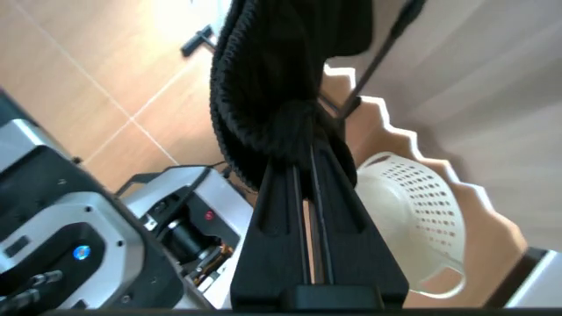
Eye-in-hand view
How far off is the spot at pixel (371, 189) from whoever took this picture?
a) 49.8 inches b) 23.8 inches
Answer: a)
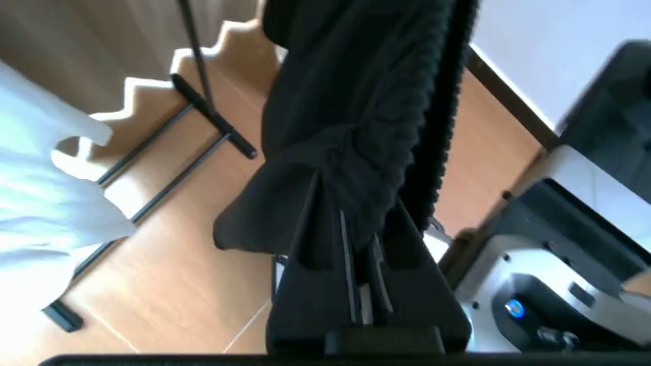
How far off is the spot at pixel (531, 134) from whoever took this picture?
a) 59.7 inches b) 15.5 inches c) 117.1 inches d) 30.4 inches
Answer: a)
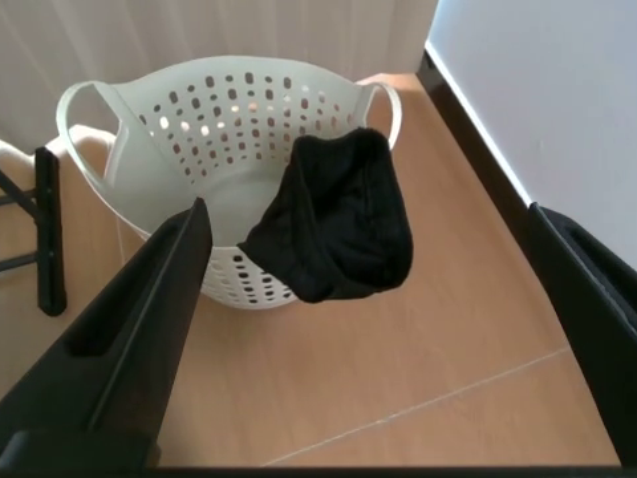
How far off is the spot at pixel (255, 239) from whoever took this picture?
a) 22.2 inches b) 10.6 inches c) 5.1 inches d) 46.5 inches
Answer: a)
